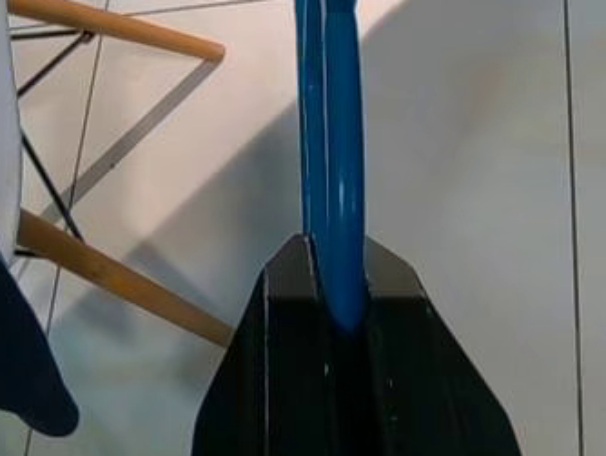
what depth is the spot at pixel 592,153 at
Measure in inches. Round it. 29 in.
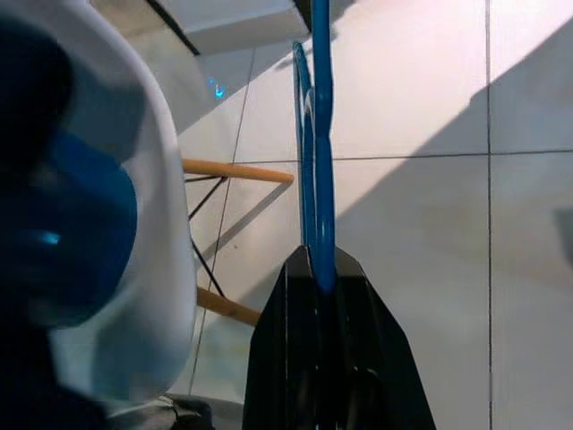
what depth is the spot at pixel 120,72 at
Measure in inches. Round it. 15 in.
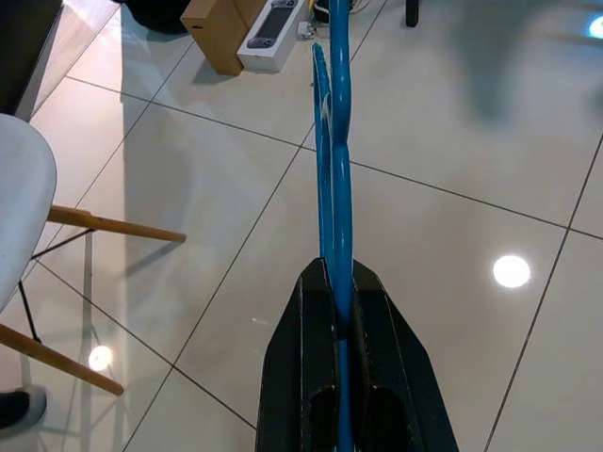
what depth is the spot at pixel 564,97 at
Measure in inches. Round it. 33 in.
